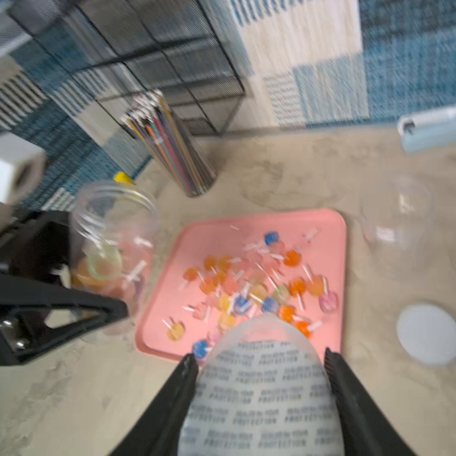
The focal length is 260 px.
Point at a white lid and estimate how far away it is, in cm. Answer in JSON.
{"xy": [429, 333], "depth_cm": 24.6}
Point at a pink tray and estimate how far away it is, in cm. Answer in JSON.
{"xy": [206, 238], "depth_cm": 46.2}
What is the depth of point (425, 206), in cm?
23.5
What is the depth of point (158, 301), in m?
0.42
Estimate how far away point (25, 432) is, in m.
0.39
